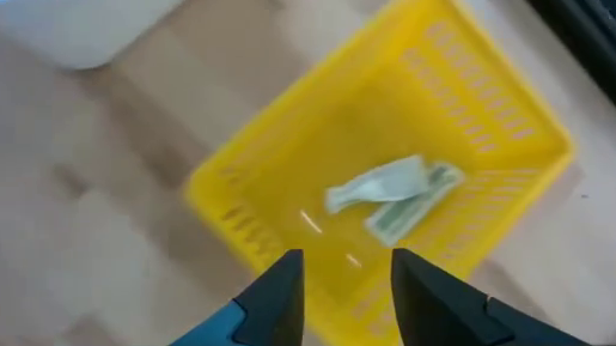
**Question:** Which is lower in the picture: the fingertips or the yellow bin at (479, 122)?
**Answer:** the fingertips

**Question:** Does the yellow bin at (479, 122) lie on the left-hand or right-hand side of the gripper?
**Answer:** right

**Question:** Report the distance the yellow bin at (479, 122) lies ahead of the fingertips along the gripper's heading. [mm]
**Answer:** 126 mm

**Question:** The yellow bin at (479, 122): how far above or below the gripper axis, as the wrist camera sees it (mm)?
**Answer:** 21 mm up

